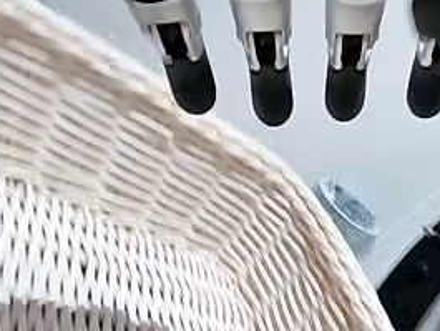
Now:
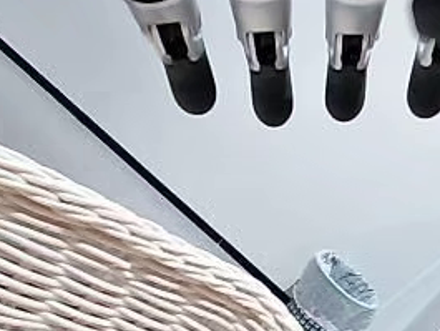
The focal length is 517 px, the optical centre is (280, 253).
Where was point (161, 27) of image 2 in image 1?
on the gripper
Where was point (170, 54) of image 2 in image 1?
on the gripper
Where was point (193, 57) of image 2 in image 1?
on the gripper
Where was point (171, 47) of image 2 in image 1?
on the gripper
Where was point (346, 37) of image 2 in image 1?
on the gripper
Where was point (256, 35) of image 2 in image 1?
on the gripper
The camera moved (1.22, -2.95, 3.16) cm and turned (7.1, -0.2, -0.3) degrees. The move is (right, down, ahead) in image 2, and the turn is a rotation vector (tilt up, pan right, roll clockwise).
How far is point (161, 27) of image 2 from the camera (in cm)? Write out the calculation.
Match in image 1: it moves with the camera, so can't triangulate
Estimated depth ≈ 13.5 cm
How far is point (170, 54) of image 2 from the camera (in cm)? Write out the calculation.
Match in image 1: it moves with the camera, so can't triangulate
Estimated depth ≈ 14.8 cm
